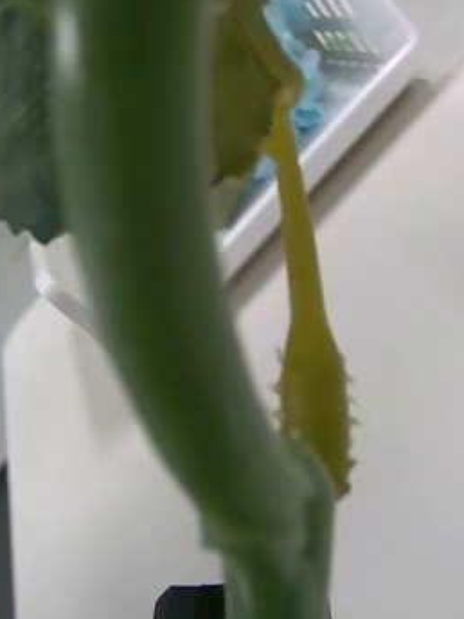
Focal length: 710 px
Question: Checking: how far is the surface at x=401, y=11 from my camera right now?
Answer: About 53 cm.

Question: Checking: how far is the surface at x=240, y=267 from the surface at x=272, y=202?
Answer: About 7 cm.

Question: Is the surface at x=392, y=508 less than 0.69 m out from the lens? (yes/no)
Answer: Yes.

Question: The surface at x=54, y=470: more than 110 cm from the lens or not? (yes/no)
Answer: No.

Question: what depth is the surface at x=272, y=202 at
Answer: About 54 cm.

